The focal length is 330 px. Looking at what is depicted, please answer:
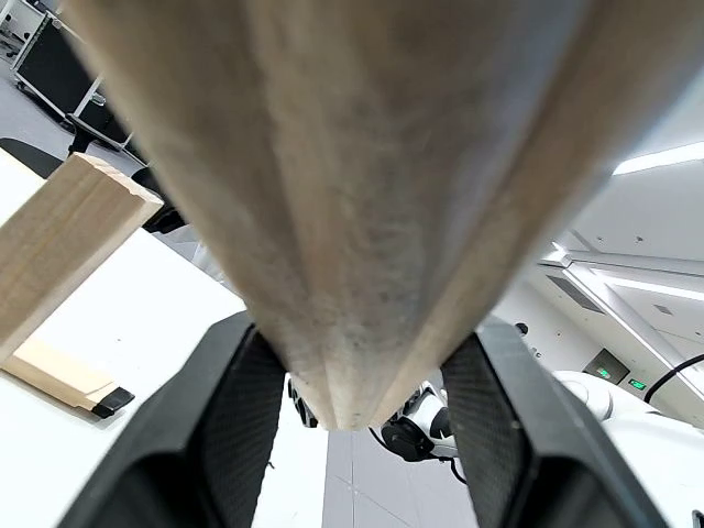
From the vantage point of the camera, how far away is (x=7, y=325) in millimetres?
155

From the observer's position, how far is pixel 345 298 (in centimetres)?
5.8

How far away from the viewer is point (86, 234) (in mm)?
155

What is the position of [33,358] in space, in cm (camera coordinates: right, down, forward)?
(-30.2, 6.4, 30.6)

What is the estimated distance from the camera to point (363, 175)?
4.1 cm

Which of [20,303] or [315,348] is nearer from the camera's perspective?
[315,348]

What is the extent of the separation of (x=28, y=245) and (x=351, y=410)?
0.545 feet

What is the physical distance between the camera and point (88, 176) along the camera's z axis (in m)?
0.15

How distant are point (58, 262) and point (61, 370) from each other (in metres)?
0.23

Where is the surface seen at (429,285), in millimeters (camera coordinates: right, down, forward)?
(12, 0, 57)

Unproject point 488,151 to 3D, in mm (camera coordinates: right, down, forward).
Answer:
(16, -17, 40)

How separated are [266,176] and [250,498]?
0.06 metres

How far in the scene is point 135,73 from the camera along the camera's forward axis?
3.6 cm

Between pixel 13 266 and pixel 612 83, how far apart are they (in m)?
0.22

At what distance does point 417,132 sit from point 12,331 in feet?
0.69

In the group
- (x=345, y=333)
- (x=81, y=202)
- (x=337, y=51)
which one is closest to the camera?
(x=337, y=51)

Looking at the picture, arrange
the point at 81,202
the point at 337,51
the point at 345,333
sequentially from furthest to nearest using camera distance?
the point at 81,202 > the point at 345,333 > the point at 337,51

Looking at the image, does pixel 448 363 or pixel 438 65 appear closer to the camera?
pixel 438 65

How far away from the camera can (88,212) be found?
153mm

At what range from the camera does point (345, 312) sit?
2.40 inches

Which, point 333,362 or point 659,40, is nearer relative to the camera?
point 659,40

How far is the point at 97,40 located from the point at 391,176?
34 millimetres

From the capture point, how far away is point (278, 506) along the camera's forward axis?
1.195 feet
